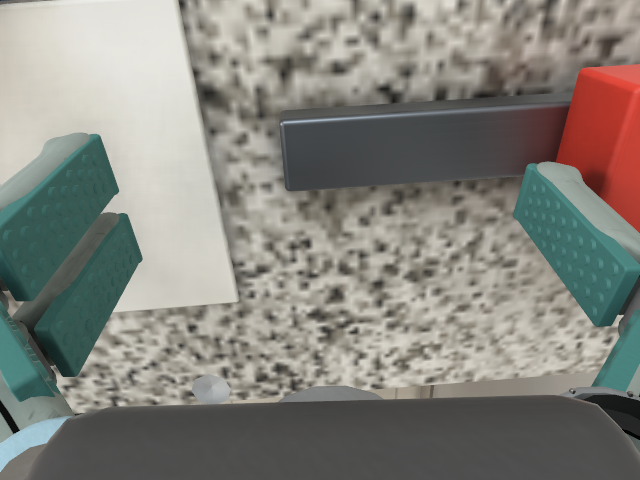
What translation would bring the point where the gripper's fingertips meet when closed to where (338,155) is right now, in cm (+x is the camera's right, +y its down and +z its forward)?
(0.6, -1.5, 1.4)

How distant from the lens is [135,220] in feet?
0.546

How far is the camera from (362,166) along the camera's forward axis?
14.8 centimetres

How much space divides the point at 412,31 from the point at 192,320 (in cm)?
14.9

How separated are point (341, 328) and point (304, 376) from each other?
37mm

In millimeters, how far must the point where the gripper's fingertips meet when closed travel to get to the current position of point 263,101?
43

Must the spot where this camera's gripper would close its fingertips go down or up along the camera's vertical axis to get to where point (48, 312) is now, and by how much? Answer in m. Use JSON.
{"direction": "down", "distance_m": 0.031}

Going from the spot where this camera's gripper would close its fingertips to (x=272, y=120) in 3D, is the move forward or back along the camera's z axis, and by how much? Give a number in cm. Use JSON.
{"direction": "forward", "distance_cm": 2.0}

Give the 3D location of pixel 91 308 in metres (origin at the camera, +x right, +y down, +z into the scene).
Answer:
(-0.060, 0.018, 0.113)

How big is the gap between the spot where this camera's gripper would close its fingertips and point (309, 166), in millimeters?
19

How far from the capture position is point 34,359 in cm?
6.2

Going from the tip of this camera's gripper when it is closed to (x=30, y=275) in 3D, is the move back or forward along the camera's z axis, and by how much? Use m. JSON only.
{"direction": "back", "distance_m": 0.042}

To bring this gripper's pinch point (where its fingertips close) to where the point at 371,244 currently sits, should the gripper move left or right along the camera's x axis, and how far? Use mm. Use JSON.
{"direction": "right", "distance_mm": 21}

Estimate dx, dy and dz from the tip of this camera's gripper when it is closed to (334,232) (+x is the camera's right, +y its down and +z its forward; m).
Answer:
(0.006, 0.011, 0.046)

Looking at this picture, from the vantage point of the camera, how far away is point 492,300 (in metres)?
0.203

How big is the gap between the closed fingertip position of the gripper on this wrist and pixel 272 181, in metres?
0.038

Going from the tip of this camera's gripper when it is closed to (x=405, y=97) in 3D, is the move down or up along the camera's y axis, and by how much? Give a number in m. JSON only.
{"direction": "up", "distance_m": 0.036}

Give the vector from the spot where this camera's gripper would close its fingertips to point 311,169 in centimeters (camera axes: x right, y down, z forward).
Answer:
(-0.3, -1.1, 1.6)

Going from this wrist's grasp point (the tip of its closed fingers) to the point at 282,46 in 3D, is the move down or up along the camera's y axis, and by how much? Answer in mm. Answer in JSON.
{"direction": "up", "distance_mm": 49}
